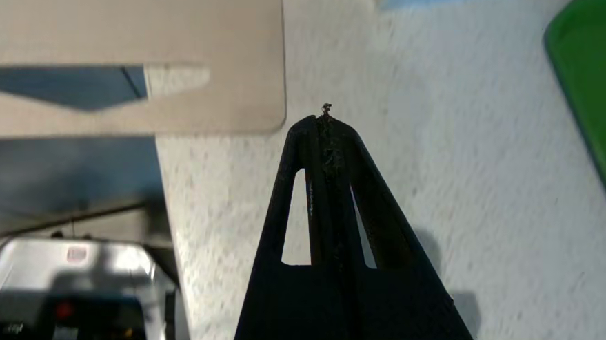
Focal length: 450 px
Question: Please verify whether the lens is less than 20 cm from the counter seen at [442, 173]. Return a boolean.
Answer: False

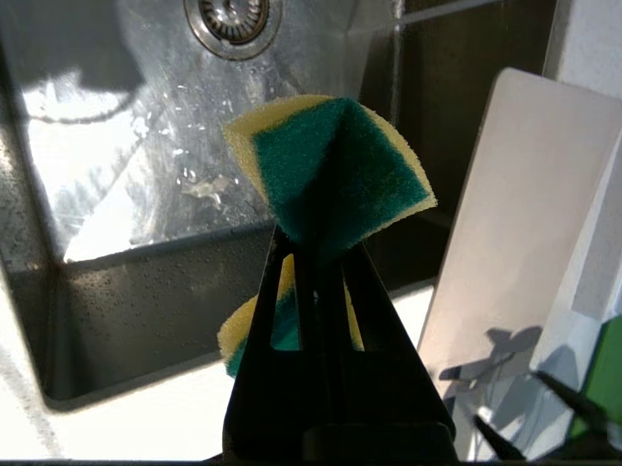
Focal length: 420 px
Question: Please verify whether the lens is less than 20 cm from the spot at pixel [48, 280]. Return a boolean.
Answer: False

